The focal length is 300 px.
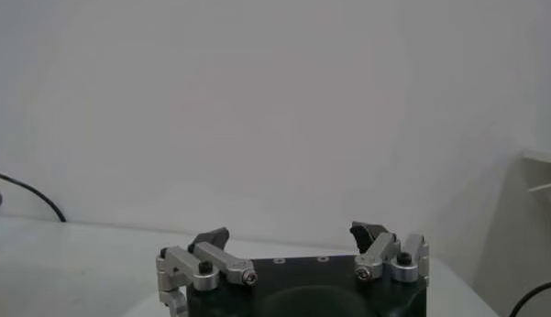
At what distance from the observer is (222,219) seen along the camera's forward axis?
22.93 inches

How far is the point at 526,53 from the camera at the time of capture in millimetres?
506

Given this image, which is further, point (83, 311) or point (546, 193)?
point (546, 193)

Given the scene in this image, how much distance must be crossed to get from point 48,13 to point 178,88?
0.851ft

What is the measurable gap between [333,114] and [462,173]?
0.864 ft

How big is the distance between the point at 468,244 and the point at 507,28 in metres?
0.39

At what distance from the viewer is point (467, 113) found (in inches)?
20.81

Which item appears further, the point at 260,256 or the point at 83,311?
the point at 260,256

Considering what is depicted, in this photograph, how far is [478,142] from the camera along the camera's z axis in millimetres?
538

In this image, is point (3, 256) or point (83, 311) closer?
point (83, 311)

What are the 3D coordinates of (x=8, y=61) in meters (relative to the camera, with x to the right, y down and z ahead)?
(-0.482, -0.175, 0.541)

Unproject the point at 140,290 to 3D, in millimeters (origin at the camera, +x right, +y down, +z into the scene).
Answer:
(-177, 174, 391)

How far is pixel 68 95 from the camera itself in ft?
1.80

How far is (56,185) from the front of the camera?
0.57 m

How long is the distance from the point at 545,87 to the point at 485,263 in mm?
340

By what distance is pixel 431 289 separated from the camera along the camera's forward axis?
1.520ft

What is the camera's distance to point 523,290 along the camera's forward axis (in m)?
0.60

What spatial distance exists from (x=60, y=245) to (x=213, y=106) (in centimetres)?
34.1

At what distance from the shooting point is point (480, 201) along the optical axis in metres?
0.56

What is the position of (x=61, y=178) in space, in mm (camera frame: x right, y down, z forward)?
(-409, 38, 571)

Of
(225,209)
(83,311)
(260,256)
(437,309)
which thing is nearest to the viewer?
(83,311)

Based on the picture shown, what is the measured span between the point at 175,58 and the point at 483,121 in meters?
0.56

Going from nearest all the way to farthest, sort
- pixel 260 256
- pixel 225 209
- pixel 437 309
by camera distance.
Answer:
pixel 437 309 → pixel 260 256 → pixel 225 209
